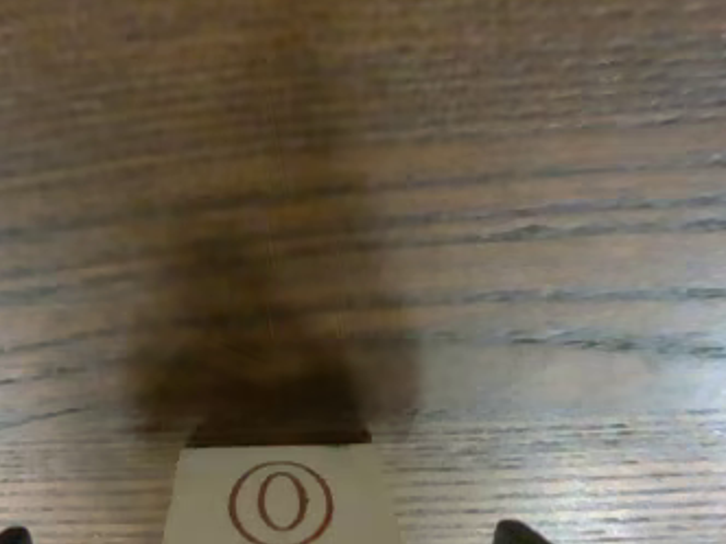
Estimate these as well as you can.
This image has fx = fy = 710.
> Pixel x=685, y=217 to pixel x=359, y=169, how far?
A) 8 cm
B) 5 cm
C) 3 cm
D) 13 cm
B)
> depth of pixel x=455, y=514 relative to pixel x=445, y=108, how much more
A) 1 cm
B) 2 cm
B)
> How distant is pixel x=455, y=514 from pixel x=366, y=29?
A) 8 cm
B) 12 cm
A)
